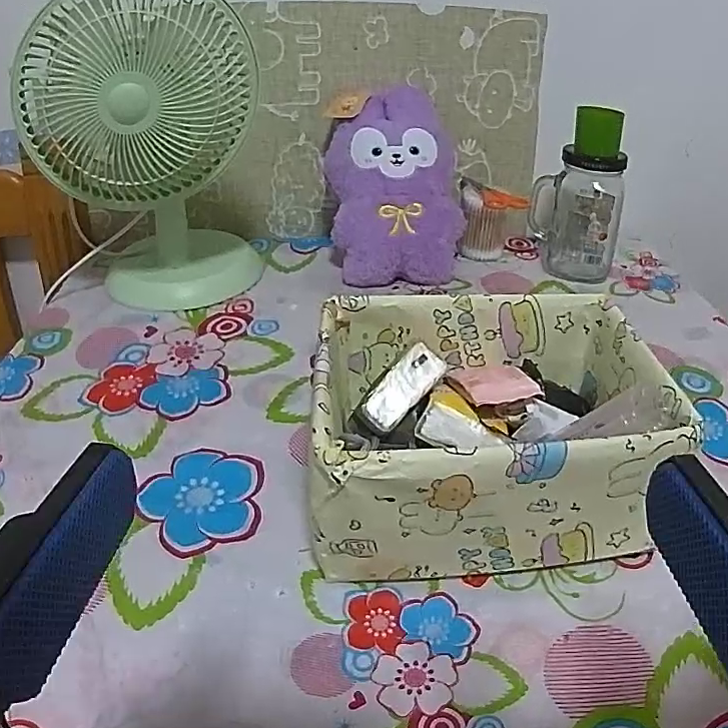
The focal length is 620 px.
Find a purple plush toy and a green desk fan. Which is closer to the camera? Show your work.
Purple plush toy: at (390, 158), depth ≈ 62.9 cm
Green desk fan: at (133, 99), depth ≈ 44.4 cm
Comparison: 44.4 < 62.9
Closer: green desk fan
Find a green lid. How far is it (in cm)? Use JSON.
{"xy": [595, 122], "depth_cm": 59.6}
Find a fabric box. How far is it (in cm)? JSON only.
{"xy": [512, 507], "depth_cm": 27.6}
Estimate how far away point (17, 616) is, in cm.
6.4
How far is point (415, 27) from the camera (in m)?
0.666
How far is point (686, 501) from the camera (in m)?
0.093
